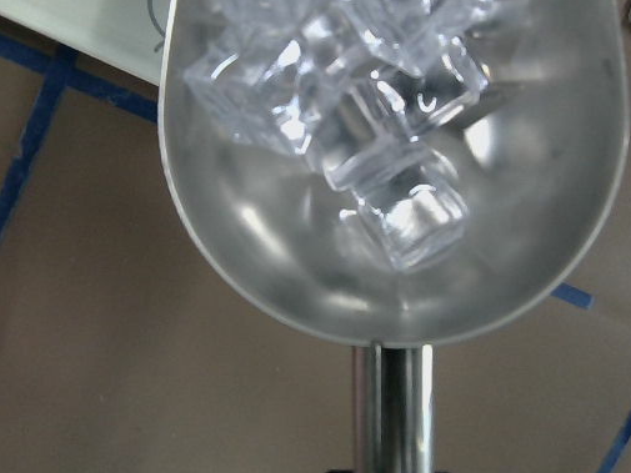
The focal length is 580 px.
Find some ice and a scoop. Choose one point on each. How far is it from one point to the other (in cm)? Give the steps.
Ice: at (415, 214), depth: about 13.7 cm
Scoop: at (536, 159), depth: about 13.7 cm
Offset across the image: about 3.1 cm
Depth offset = 13.7 - 13.7 = 0.0 cm
Distance = sqrt(offset across the image^2 + depth offset^2) = sqrt(3.1^2 + 0.0^2) = 3.1 cm
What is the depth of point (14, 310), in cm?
29.4
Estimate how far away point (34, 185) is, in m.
0.284
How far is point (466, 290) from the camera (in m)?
0.127
